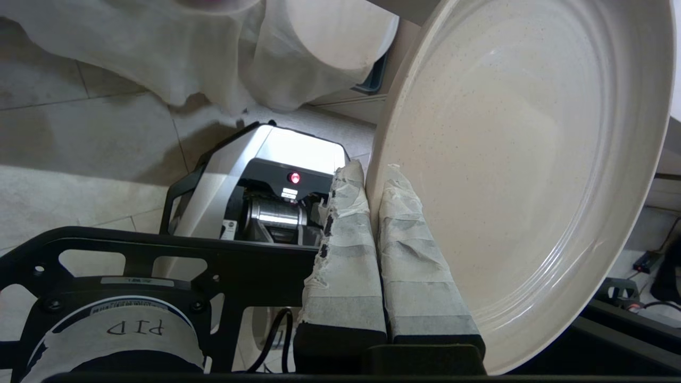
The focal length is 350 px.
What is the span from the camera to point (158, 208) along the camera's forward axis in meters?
0.97

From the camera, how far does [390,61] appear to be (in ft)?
2.36

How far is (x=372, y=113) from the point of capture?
2.921 ft

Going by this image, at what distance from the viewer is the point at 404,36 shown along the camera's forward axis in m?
0.68
